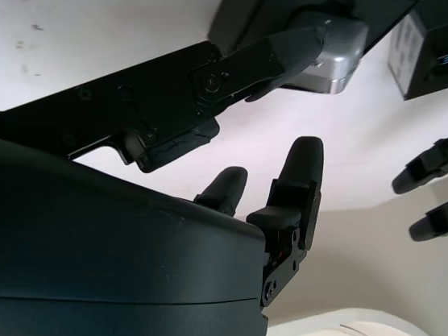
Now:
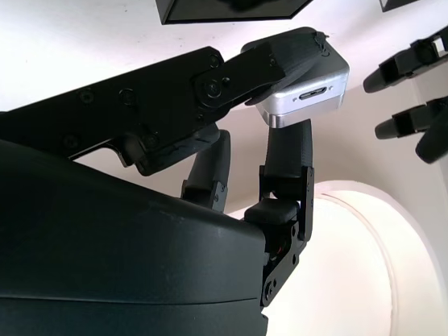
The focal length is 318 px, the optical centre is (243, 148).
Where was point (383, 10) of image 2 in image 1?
[405, 98]
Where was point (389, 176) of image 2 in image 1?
[420, 310]
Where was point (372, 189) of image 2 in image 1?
[402, 324]
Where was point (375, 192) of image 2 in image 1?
[406, 328]
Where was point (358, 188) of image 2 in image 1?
[385, 321]
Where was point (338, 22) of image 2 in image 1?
[360, 122]
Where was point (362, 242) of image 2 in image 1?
out of view
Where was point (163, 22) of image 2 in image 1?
hidden
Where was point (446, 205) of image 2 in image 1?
out of view
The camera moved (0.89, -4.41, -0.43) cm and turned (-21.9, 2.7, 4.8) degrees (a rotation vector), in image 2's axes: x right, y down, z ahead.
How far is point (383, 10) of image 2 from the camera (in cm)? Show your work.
Same point in image 1: (405, 98)
Lens distortion: small
With the camera's turn undone = (405, 98) rotated by (21.9, -2.7, -4.8) degrees = (399, -54)
Disparity in y = -54 − 10 = -64 px
Pixels from centre = -54 − 148 = -202 px
Depth = (focal length × move down − pixels from centre × move ahead) / disparity = (318 × (-4.41) − (-202) × (-0.43)) / (-64) = (-1402.38 − 86.86) / (-64) = -1489.24 / (-64) = 23.3 cm
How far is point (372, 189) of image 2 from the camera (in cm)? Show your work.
Same point in image 1: (402, 324)
Lens distortion: small
With the camera's turn undone = (402, 324) rotated by (21.9, -2.7, -4.8) degrees = (375, 175)
Disparity in y = 175 − 189 = -14 px
Pixels from centre = 175 − 148 = 27 px
Depth = (focal length × move down − pixels from centre × move ahead) / disparity = (318 × (-4.41) − 27 × (-0.43)) / (-14) = (-1402.38 − (-11.61)) / (-14) = -1390.77 / (-14) = 99.3 cm
